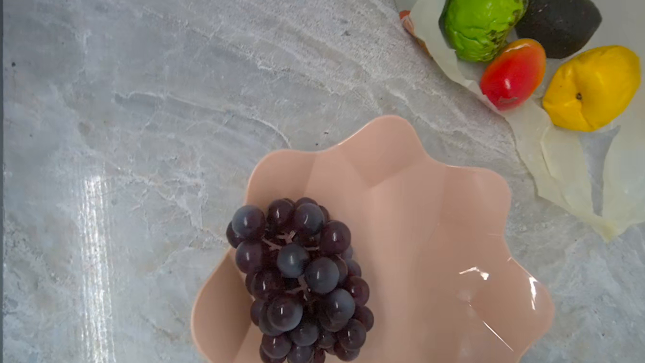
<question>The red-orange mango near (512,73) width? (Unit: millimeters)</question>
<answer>around 47 mm</answer>
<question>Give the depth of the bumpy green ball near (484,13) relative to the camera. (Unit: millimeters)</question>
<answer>around 288 mm</answer>
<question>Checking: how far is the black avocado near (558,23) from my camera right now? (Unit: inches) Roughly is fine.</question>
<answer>around 13 in</answer>
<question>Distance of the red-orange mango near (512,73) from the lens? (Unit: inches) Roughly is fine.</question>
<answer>around 12 in</answer>
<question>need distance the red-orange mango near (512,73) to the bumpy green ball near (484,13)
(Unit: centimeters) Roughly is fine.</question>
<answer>around 6 cm</answer>
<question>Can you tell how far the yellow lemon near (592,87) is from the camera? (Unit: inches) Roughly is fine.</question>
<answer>around 12 in</answer>
